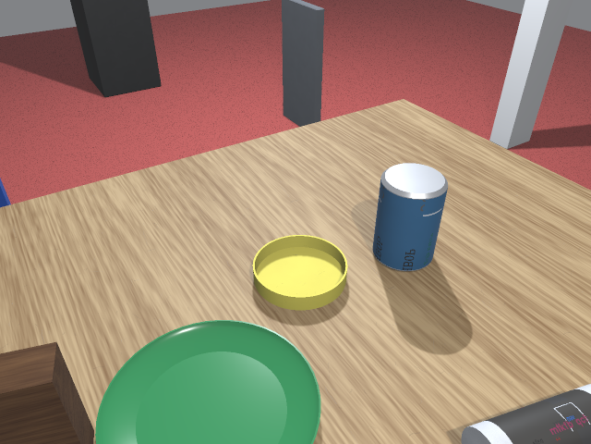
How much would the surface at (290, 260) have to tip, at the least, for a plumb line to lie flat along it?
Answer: 90°
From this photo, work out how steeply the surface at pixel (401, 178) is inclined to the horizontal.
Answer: 0°
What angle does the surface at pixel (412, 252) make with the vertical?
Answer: 0°
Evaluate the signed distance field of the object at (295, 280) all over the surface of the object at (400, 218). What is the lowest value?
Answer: 0.043 m
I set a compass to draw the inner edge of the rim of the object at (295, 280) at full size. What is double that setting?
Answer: 0.105 m
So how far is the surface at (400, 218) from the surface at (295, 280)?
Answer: 0.138 m
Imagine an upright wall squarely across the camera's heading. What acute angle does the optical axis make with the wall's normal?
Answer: 36°
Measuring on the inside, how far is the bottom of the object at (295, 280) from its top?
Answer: 0.017 m
